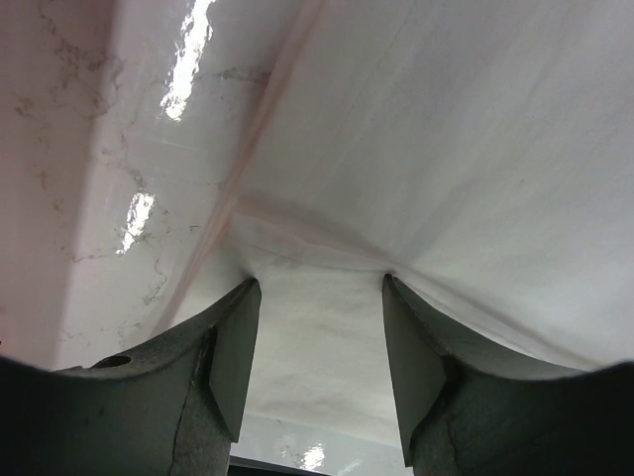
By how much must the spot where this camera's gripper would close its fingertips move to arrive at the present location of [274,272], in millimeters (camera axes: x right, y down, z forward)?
(-17, -6, 0)

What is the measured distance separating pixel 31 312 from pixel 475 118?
191 millimetres

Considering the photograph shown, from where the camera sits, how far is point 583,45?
0.10 metres

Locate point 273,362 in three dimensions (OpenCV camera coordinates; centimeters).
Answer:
(-2.4, 6.0, 19.0)

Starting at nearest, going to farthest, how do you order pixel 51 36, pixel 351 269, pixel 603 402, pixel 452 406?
1. pixel 603 402
2. pixel 452 406
3. pixel 51 36
4. pixel 351 269

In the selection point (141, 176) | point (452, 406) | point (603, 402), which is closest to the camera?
point (603, 402)

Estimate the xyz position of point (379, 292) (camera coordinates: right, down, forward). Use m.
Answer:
(0.023, 0.021, 0.157)

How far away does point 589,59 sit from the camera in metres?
0.10

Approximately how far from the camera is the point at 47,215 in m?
0.13

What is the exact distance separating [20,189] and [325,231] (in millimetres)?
101

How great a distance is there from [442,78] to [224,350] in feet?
0.30

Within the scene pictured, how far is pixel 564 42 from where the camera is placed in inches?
3.82

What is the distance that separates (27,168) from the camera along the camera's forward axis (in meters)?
0.12

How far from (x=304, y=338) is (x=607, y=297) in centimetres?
13.0

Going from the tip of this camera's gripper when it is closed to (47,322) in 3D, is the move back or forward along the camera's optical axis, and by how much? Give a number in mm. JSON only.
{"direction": "forward", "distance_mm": 22}

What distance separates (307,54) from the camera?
0.10 metres

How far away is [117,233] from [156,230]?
0.56 inches

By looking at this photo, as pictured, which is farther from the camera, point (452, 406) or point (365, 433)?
point (365, 433)

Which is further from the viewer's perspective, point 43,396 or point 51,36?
point 51,36

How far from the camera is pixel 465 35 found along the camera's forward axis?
0.10 metres

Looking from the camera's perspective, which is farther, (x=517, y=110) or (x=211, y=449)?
(x=517, y=110)

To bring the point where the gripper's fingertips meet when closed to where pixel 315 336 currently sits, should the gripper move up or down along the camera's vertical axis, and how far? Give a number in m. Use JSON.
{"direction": "down", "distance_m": 0.025}

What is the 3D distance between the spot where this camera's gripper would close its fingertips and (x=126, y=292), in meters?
0.08

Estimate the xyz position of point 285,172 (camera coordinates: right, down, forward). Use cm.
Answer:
(-1.1, -2.1, 12.1)

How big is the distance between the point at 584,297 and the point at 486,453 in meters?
0.13

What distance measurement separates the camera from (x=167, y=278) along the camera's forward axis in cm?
15.2

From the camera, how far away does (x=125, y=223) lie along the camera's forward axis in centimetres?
13.5
